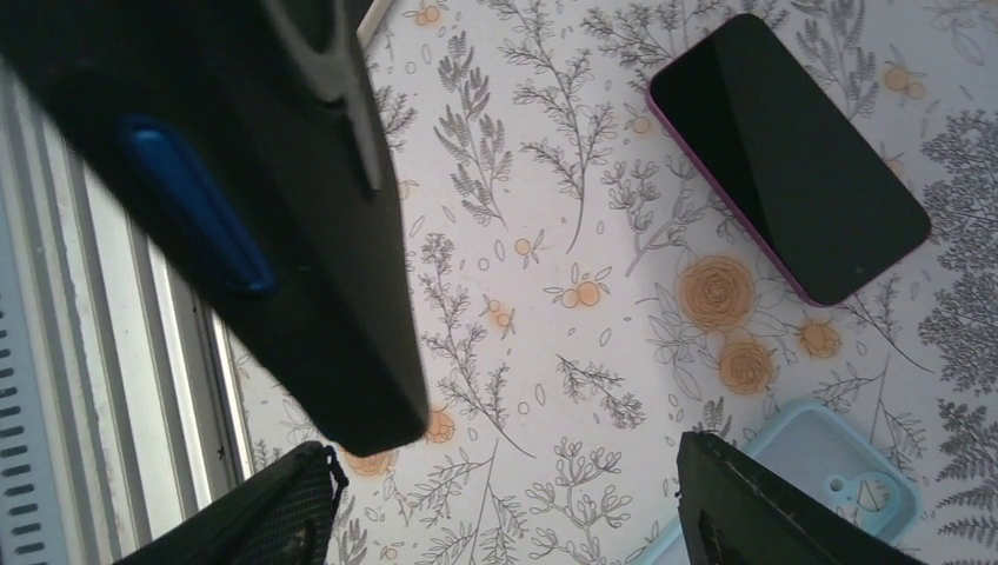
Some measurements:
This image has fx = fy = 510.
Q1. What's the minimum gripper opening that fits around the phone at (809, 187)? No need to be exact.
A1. 7 centimetres

